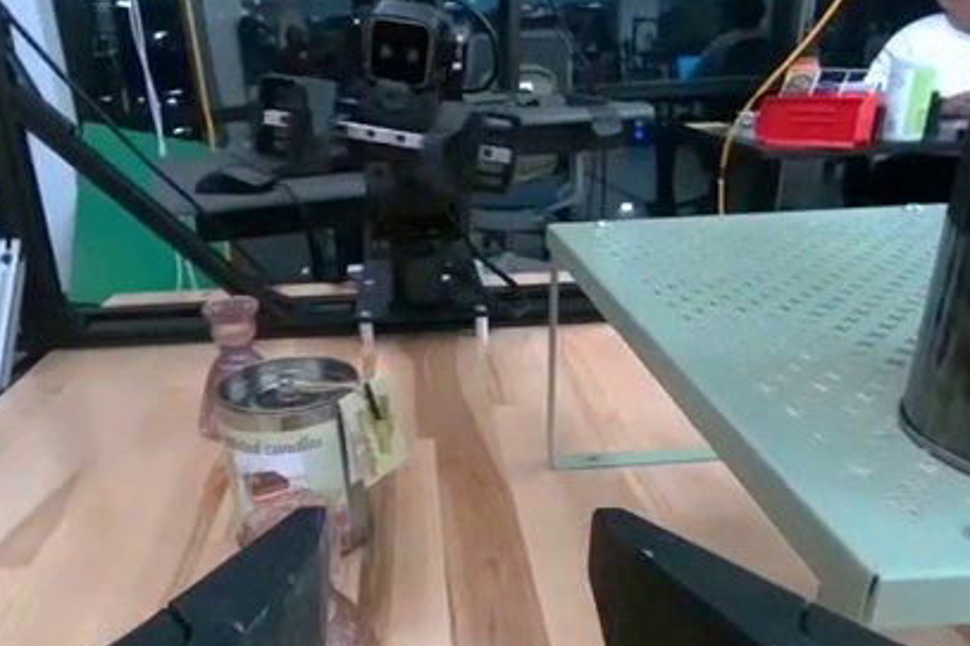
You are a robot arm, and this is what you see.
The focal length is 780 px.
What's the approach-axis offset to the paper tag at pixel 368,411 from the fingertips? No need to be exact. 0.27 m in the pointing direction.
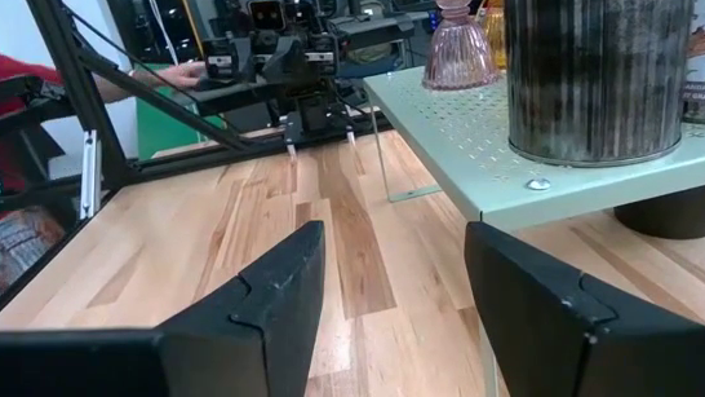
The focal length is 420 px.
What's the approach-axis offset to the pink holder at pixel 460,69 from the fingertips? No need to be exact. 0.27 m in the pointing direction.
